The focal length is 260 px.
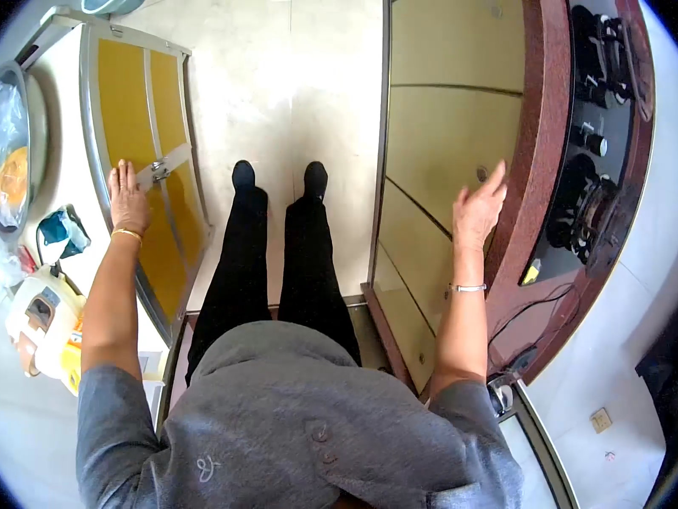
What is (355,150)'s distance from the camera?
1005 millimetres

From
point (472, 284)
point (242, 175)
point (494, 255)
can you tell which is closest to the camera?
point (472, 284)

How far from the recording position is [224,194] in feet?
3.285

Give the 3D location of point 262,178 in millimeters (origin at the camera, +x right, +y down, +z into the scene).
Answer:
(-313, -314, 1015)

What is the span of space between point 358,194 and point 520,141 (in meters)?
0.859

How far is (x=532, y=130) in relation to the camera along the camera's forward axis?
0.265 metres

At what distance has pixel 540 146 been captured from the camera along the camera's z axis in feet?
0.891

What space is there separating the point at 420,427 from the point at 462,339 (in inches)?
8.18

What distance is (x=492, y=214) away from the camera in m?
0.369

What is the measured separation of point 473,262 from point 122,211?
580mm

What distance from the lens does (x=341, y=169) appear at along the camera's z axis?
3.473 ft

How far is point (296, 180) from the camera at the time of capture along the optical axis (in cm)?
104.8

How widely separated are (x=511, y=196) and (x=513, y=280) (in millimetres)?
171

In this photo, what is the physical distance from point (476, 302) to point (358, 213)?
0.877 m

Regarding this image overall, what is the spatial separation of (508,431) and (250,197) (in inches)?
57.95

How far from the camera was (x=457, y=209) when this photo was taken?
378 millimetres

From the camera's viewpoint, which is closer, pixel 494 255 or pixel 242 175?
pixel 494 255

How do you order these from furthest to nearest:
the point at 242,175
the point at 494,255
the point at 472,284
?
the point at 242,175 → the point at 494,255 → the point at 472,284

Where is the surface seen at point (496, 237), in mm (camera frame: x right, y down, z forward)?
(276, -31, 398)

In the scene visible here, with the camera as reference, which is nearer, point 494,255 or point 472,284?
point 472,284

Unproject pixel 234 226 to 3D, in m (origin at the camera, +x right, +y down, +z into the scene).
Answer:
(-0.354, -0.097, 0.840)

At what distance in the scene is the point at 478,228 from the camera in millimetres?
363
